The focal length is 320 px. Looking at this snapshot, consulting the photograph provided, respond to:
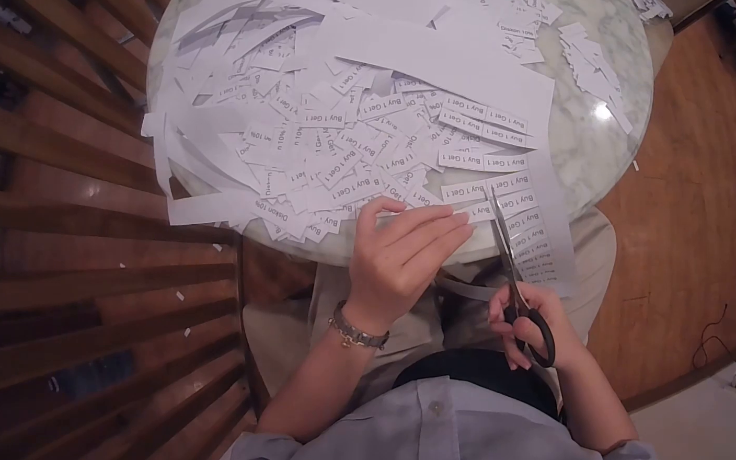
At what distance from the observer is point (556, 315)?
0.22 meters

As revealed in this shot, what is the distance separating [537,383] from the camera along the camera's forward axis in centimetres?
31.0

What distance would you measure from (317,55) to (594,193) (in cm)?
29.7

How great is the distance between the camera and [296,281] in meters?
0.98

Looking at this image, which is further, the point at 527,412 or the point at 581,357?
the point at 527,412

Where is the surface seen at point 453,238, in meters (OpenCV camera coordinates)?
(0.059, 0.006, 0.217)

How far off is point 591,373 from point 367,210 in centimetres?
24.5

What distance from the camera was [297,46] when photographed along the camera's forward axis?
276 millimetres

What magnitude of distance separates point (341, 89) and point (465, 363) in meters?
0.31

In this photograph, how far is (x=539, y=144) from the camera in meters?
0.25

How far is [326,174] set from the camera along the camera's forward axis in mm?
271

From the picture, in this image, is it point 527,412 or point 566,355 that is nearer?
point 566,355

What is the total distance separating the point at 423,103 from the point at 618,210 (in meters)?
1.06

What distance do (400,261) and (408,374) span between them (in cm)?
17.7

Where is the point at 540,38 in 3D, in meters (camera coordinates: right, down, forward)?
(0.175, -0.208, 0.263)

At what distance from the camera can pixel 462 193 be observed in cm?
26.2

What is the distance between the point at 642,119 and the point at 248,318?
64.7cm

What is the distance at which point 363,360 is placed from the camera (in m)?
0.26

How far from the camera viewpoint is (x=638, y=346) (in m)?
0.85

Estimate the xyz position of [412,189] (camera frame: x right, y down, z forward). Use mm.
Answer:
(37, -34, 266)
